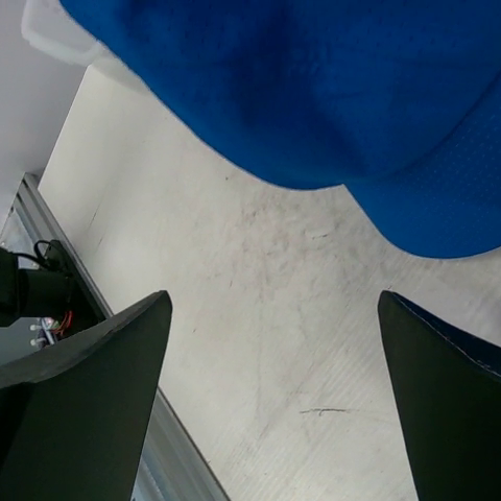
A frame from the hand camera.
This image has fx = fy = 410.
If the right side of the image is trimmed away right up to the gripper, is the blue brim removed?
Yes
Is the claim 'the blue brim is not on the right side of the photo' correct?
No
If something struck the blue hat on its right as seen in the photo, would the blue hat move toward the middle or the edge of the frame?
The middle
If you stood where the camera is, facing the same way, which way, left or right, would you turn your head to look straight at the blue hat?
Right
